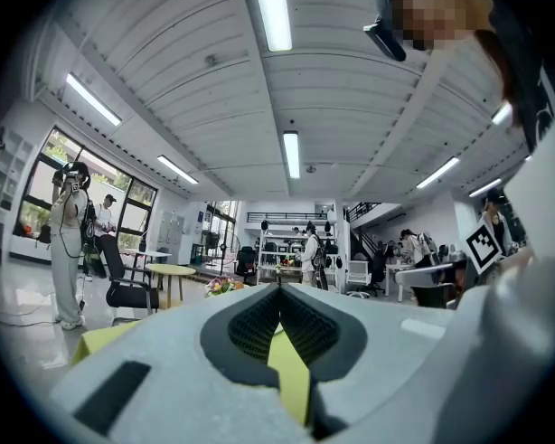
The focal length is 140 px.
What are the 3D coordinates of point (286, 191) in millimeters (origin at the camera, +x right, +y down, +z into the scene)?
(234, -843, 3656)

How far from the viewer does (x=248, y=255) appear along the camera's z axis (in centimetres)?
361.4

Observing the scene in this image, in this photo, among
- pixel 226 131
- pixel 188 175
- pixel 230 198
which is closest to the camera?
pixel 226 131

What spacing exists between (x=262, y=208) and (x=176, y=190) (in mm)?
3076

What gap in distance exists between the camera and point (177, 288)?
97.44 inches

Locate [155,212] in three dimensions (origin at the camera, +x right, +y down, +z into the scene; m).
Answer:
(-3.531, -0.259, 3.188)

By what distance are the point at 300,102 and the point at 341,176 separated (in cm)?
217.4

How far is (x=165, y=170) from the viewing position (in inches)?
118.64

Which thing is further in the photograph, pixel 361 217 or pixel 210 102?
pixel 361 217

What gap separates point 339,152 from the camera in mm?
2275

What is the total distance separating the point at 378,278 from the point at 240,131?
14.690 feet

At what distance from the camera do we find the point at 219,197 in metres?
4.311

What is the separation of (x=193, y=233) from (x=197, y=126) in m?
3.920

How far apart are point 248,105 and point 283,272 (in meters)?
2.890

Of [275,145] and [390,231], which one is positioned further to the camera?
[390,231]

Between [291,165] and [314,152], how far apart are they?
1.892 ft

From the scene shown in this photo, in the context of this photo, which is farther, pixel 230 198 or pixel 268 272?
pixel 230 198

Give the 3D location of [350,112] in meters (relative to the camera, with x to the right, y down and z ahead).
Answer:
(1.017, -1.523, 1.439)

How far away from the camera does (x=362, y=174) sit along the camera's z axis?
9.438 ft

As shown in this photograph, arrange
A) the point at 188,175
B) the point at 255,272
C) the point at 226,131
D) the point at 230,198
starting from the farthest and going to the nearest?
the point at 230,198 > the point at 255,272 > the point at 188,175 > the point at 226,131

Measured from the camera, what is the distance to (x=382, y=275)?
2880mm

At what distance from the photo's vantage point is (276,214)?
512.1cm

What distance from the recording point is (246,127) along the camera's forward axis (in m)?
1.888
